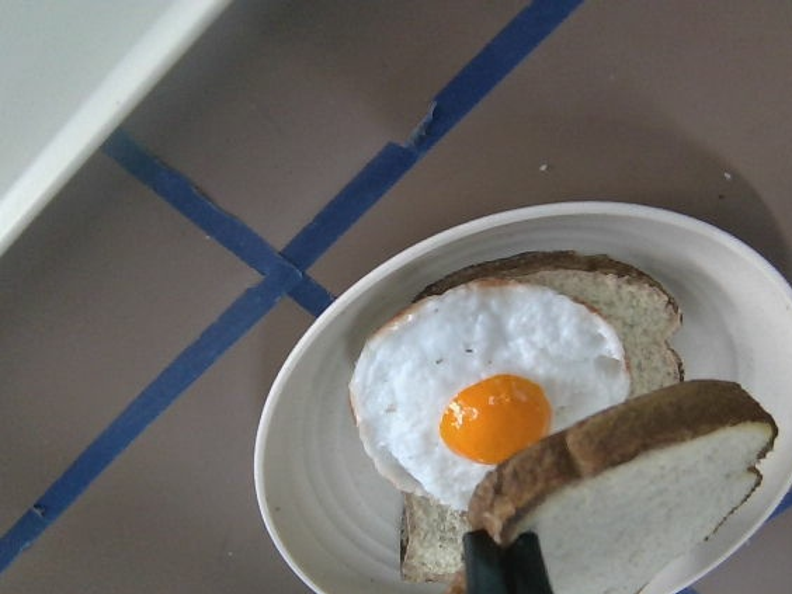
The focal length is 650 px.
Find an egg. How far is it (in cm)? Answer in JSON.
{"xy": [492, 364], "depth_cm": 20.1}
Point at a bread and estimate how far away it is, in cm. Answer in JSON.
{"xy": [619, 492], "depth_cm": 16.1}
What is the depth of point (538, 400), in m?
0.21
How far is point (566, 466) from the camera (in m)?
0.15
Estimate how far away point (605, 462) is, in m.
0.15
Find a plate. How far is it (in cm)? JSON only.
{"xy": [329, 509], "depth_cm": 24.3}
